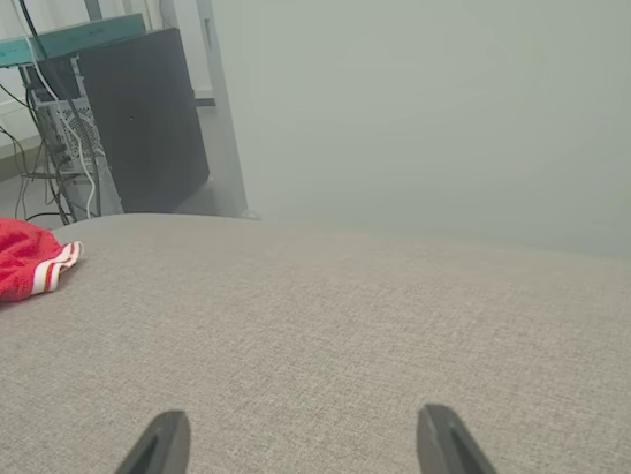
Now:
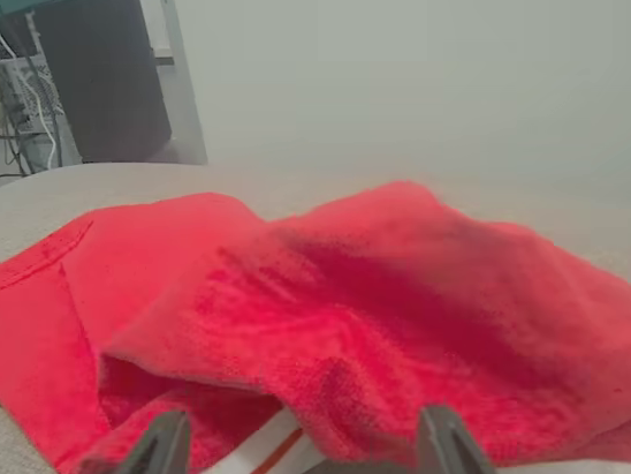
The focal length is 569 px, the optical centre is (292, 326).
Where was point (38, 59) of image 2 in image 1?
[81, 102]
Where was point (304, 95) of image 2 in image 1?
[351, 141]
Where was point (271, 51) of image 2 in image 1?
[317, 97]
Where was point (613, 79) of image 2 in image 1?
out of view
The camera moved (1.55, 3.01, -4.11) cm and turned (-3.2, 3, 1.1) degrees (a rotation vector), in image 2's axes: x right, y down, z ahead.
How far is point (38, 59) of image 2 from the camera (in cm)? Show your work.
Match in image 1: (81, 102)
Lens distortion: small
Without the rotation = (81, 102) rotated by (3.2, -3, -1.1) degrees = (36, 64)
Parallax in y = 64 - 59 = 5 px, too small to triangulate
Depth ≈ 109.6 cm
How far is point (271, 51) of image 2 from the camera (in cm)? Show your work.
Match in image 1: (317, 97)
Lens distortion: small
Without the rotation = (317, 97) rotated by (3.2, -3, -1.1) degrees = (283, 59)
Parallax in x = 283 - 271 = 12 px
Pixels from centre = 283 - 292 = -9 px
Depth = (focal length × move right - pixels from centre × move ahead) / parallax = (569 × 1.55 - (-9) × (-4.11)) / 12 = (881.95 - 36.99) / 12 = 844.96 / 12 = 70.4 cm
